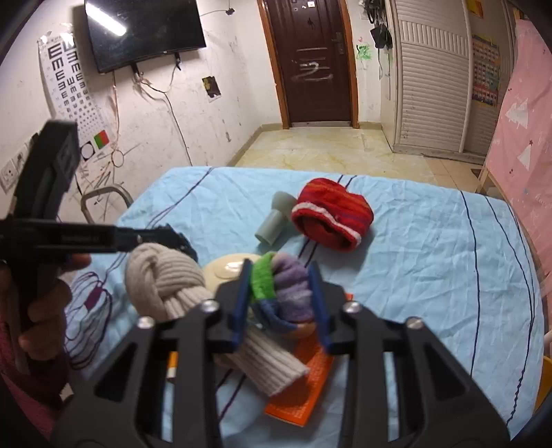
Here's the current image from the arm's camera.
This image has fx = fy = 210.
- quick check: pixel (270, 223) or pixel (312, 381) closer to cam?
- Pixel (312, 381).
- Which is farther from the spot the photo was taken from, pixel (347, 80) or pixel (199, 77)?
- Pixel (347, 80).
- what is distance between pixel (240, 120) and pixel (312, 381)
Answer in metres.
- 2.24 meters.
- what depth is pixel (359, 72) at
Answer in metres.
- 1.74 meters.
